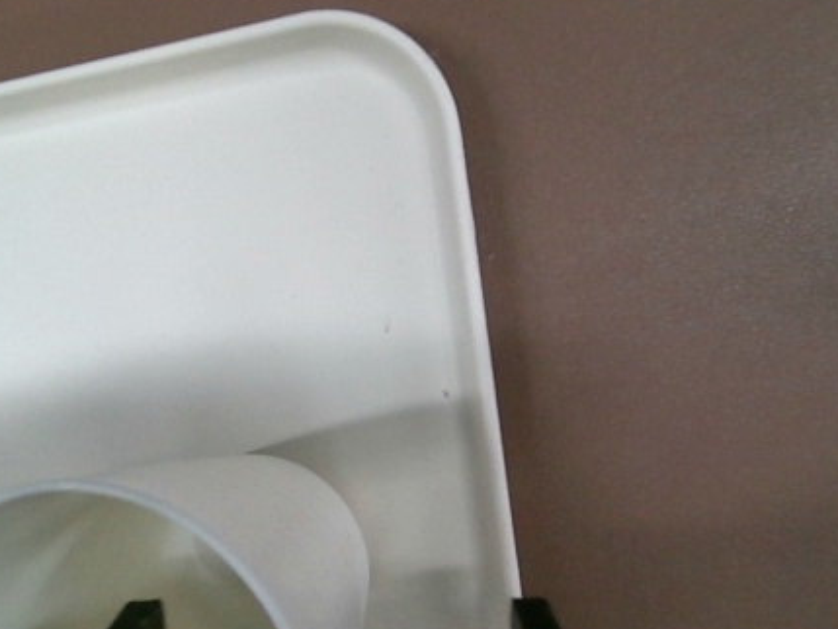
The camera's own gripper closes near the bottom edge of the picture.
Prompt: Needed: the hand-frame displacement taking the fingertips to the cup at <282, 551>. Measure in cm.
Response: left by 0.7, then up by 2.8, then back by 2.8

